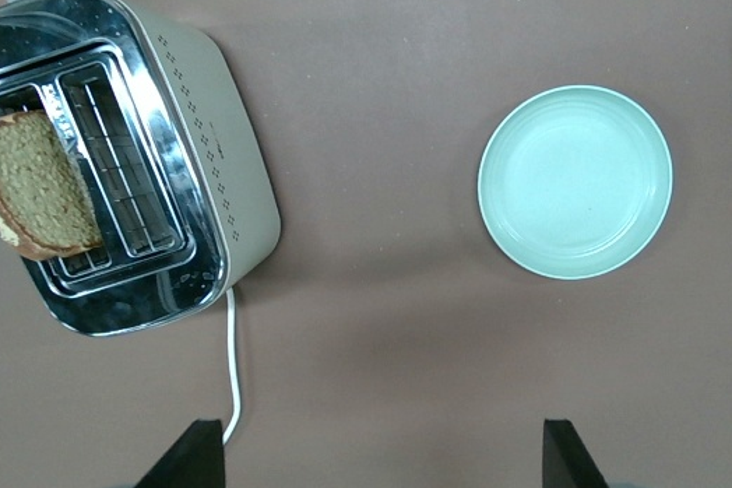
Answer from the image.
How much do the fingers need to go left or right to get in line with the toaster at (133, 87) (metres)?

About 0.194 metres left.

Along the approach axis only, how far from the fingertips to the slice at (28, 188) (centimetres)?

Around 21.5 centimetres to go.

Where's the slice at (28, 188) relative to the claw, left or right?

Left, that's it.

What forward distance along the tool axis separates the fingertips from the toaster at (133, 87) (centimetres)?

Roughly 23.1 centimetres.

